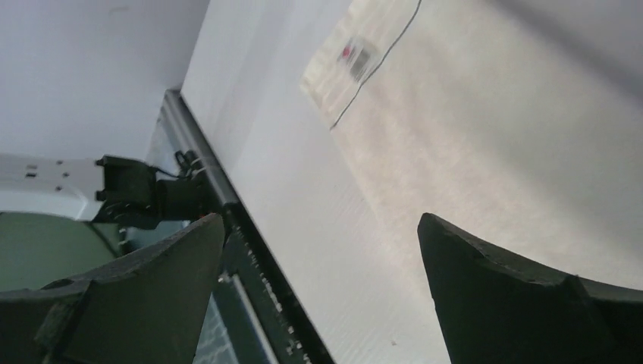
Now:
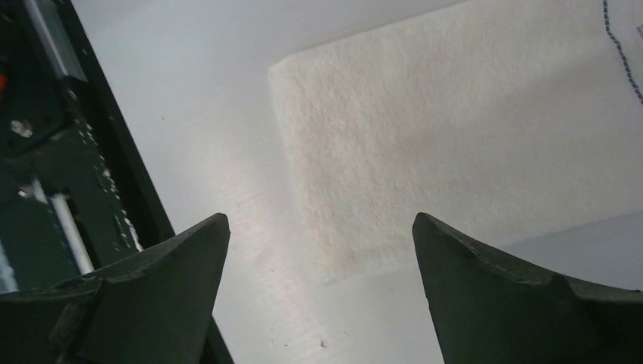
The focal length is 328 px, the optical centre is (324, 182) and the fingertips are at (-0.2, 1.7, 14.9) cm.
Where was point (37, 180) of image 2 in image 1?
[225, 270]
